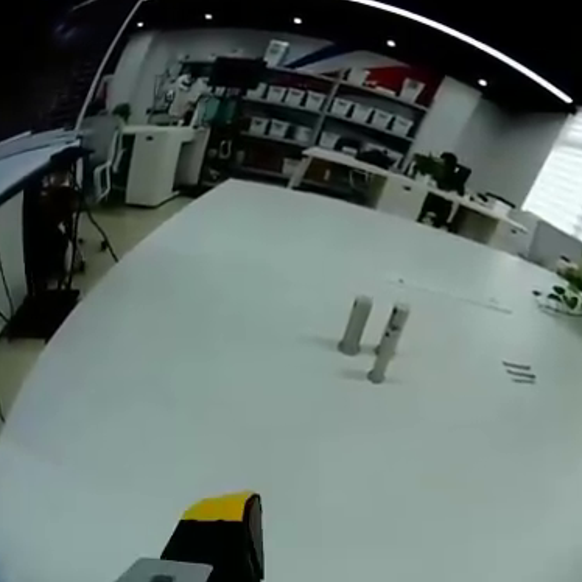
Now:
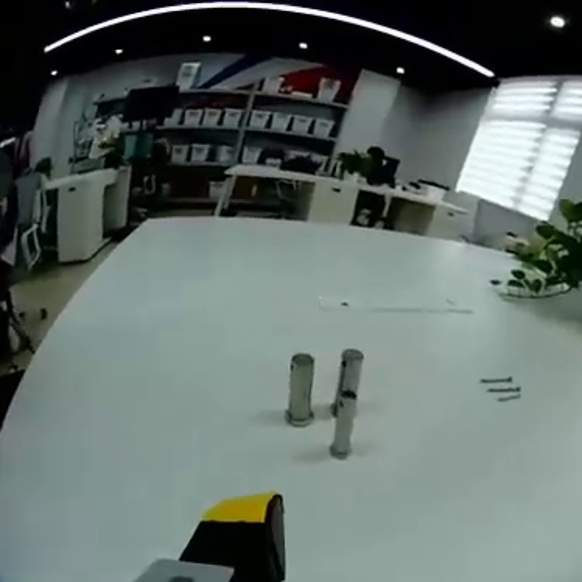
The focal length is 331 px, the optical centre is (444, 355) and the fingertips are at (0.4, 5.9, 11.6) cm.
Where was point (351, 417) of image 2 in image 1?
[390, 355]
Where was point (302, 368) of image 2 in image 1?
[362, 307]
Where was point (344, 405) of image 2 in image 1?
[386, 341]
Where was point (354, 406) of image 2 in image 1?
[393, 345]
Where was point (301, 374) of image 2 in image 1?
[360, 312]
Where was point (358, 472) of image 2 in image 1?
[388, 398]
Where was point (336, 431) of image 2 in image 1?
[376, 363]
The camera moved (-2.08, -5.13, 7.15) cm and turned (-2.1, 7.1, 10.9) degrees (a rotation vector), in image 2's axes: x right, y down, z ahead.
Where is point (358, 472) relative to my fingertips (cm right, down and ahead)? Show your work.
Same point in image 1: (388, 398)
Lens distortion: too large to triangulate
Depth by eye ~ 25.1 cm
Right of the camera ~ -7.0 cm
Down from the camera ~ 9.5 cm
Offset = (right, down, depth) - fingertips = (-7.0, 9.5, 25.1) - (0.4, 5.9, 11.6) = (-7.4, 3.6, 13.5) cm
Between the fingers? no
